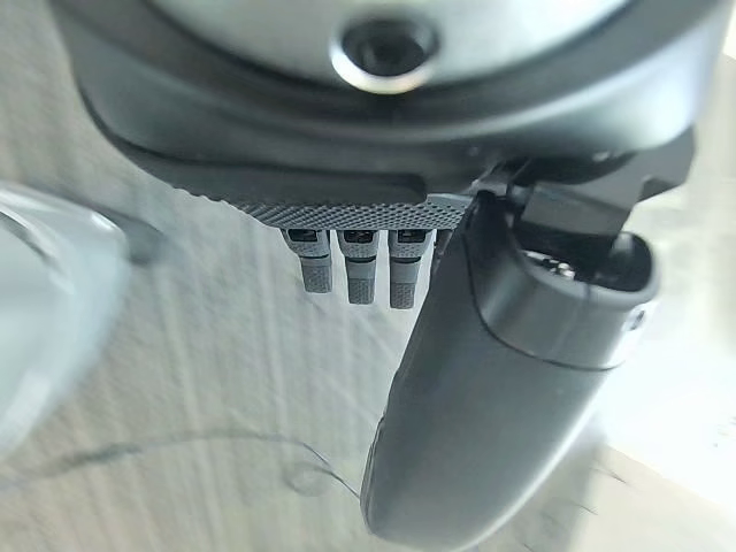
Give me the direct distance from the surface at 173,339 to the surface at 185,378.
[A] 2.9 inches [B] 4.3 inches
[A]
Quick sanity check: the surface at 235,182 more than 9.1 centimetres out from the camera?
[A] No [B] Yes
[A]
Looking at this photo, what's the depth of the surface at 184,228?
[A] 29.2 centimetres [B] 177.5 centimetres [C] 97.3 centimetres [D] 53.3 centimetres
[D]
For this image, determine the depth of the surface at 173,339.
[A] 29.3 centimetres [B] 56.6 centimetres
[B]
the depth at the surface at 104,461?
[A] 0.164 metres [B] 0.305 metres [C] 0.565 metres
[C]
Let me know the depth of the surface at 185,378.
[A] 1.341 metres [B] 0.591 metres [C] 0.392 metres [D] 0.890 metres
[B]
